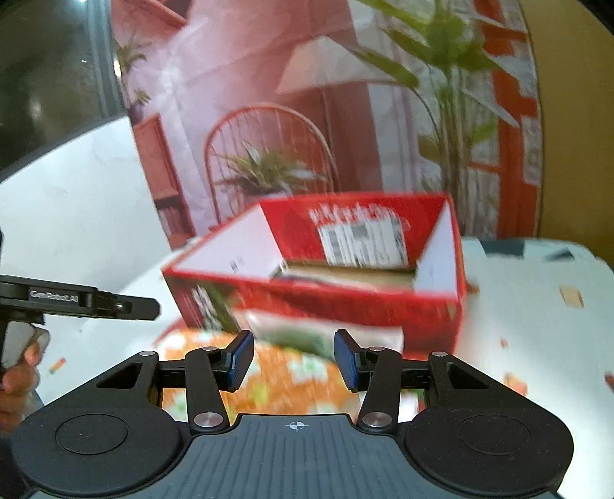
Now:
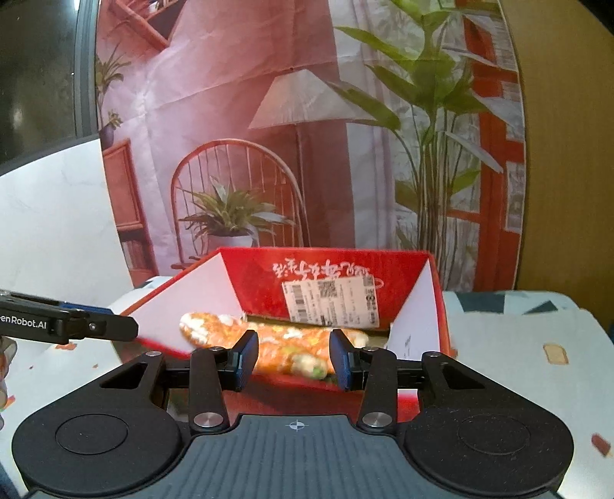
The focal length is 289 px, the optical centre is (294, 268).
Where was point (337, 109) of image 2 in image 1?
[358, 71]
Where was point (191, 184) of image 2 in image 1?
[225, 150]
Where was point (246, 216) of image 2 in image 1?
[280, 175]
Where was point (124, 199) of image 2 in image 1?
[159, 169]
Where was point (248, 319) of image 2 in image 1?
[289, 265]
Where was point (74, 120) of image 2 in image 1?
[99, 103]
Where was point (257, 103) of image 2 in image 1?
[282, 70]
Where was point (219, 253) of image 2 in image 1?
[258, 206]
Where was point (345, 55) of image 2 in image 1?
[361, 21]
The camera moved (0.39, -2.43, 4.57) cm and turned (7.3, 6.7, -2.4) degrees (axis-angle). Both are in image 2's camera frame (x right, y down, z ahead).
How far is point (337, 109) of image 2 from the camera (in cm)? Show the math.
In image 1: (358, 71)
Lens distortion: too large to triangulate
Depth ≈ 53.1 cm
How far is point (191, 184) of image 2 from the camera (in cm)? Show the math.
In image 1: (225, 150)
Lens distortion: too large to triangulate
Depth ≈ 73.3 cm
